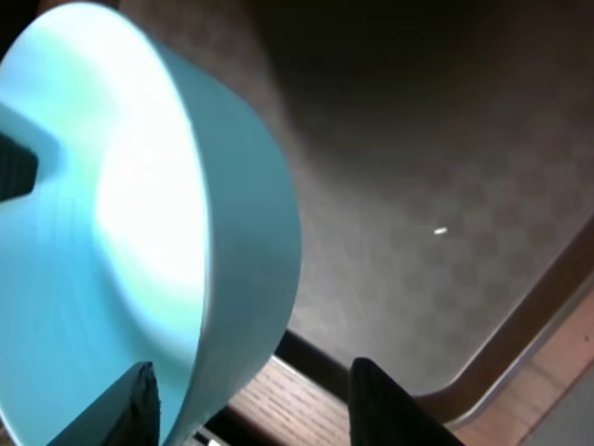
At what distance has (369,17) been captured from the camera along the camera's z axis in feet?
0.772

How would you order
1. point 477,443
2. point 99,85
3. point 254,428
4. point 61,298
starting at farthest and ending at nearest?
1. point 254,428
2. point 477,443
3. point 61,298
4. point 99,85

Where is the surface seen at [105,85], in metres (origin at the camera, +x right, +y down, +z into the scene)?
(-0.058, -0.042, 0.141)

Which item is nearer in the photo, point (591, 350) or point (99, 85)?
point (99, 85)

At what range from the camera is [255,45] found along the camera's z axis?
0.255 meters

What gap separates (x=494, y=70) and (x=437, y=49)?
0.026 metres

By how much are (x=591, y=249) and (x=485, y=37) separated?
10.5 cm

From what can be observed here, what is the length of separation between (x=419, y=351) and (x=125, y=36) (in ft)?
0.722

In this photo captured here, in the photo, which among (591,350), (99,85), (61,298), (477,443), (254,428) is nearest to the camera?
(99,85)

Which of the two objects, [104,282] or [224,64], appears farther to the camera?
[224,64]

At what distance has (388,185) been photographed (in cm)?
25.2

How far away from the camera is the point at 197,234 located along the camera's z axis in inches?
6.04

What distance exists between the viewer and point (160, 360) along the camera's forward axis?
0.155 meters

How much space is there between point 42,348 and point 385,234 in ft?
0.565

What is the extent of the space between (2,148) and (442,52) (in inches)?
7.49

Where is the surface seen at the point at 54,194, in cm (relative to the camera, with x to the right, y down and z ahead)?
(-8.6, -1.0, 16.2)

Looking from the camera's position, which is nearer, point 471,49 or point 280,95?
point 471,49

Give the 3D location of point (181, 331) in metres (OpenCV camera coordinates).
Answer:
(-0.038, 0.035, 0.154)

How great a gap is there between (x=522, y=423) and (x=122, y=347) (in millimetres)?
213

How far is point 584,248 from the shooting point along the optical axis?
22.9cm

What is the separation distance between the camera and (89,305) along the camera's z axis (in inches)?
6.52

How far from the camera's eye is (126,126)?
156 mm

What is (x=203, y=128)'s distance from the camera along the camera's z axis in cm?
9.0
